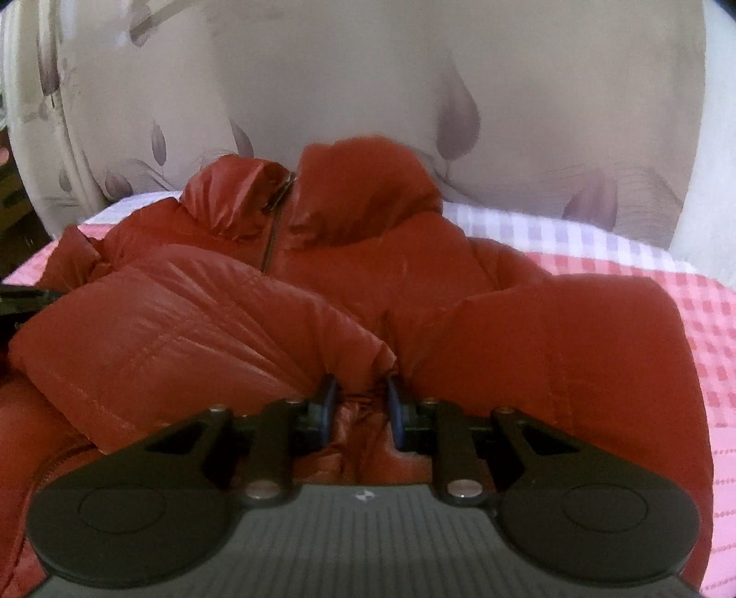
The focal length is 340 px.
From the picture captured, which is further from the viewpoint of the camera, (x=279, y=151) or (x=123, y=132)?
(x=123, y=132)

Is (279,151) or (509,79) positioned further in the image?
(279,151)

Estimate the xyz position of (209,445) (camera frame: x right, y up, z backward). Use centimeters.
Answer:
(-3.3, -3.2, -6.5)

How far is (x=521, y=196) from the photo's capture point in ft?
0.852

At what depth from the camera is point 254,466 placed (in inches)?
2.37

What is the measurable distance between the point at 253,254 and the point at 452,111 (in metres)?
0.194

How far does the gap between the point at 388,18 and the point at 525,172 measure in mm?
171

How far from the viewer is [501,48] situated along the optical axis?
186mm

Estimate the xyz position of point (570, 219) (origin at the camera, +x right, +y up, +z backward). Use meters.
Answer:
(0.185, 0.072, -0.253)

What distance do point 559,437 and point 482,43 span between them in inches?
10.29

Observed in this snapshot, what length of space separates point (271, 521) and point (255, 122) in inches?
14.37

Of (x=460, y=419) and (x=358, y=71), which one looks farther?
(x=358, y=71)

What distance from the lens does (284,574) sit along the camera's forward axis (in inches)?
1.35

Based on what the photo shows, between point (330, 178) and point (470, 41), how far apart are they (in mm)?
157

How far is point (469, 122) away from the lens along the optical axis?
9.38 inches

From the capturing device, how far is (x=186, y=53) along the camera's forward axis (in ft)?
0.926

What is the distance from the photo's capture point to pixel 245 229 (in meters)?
0.247

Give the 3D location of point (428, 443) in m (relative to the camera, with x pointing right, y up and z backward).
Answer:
(0.018, -0.038, -0.085)

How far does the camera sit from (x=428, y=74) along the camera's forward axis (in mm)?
224

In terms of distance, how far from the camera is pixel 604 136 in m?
0.194

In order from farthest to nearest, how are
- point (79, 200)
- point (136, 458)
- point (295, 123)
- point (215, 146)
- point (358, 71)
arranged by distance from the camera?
point (79, 200), point (215, 146), point (295, 123), point (358, 71), point (136, 458)

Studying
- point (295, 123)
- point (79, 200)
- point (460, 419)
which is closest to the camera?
point (460, 419)

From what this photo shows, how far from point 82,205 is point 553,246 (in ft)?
2.648
